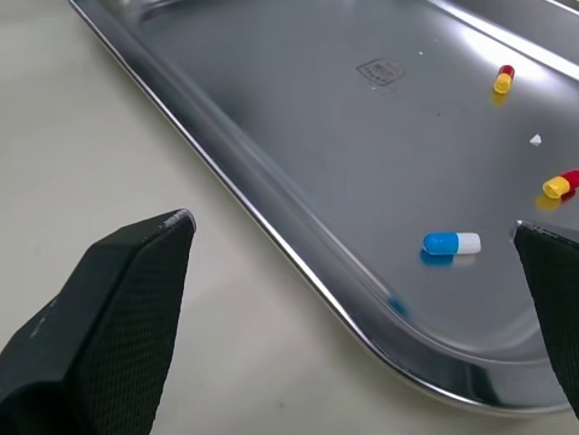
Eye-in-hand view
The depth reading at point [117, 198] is 0.18 meters.
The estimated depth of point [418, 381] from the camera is 0.11 meters.
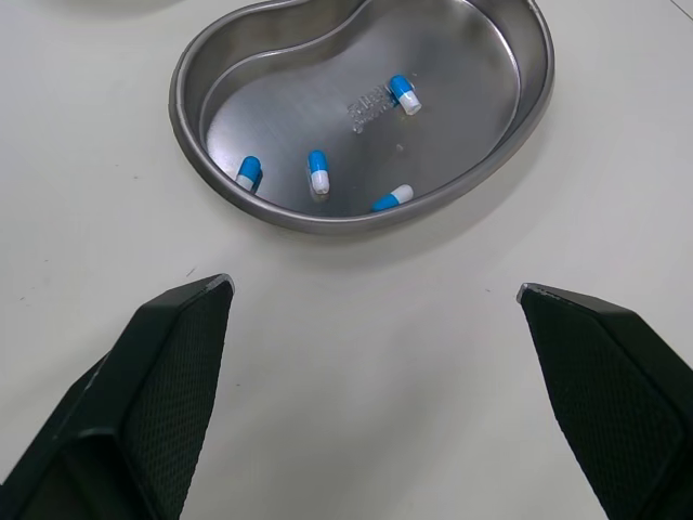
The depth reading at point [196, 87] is 0.17 meters.
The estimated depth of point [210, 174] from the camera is 0.15 meters.
